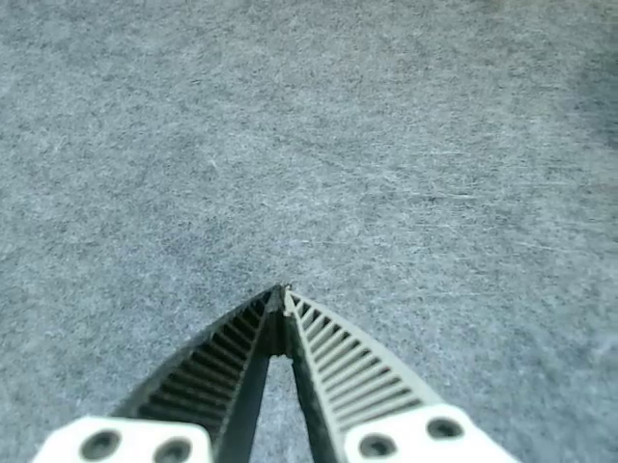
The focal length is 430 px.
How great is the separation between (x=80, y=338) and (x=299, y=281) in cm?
9.9

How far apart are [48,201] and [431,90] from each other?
0.208m

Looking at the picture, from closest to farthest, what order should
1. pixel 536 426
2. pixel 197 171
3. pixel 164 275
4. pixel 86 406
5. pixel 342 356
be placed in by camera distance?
pixel 342 356 < pixel 536 426 < pixel 86 406 < pixel 164 275 < pixel 197 171

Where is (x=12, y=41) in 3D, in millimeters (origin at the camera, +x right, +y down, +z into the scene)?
(-198, -127, 289)

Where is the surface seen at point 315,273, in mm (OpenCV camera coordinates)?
(3, 18, 192)

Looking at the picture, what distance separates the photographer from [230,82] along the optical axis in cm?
25.0

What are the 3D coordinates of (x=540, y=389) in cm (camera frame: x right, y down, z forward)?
(8.6, 5.8, 16.2)

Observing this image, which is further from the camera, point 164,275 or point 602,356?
point 164,275

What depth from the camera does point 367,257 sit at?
0.193 m

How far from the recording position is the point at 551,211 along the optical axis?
0.635 ft

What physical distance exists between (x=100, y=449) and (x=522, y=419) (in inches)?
5.70

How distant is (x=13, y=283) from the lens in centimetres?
20.7

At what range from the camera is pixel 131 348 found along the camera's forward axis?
18.6 centimetres

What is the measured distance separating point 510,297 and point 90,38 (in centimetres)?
28.9

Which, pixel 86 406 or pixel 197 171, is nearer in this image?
pixel 86 406

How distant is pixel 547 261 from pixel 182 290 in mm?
157

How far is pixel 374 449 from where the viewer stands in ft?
0.243

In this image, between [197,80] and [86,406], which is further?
[197,80]

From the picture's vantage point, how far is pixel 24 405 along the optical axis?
18.0cm

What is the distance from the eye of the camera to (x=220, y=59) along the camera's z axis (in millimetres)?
259

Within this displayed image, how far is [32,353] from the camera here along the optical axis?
0.623 ft

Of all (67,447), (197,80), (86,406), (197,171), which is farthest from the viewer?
(197,80)

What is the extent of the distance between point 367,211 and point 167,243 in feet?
0.314
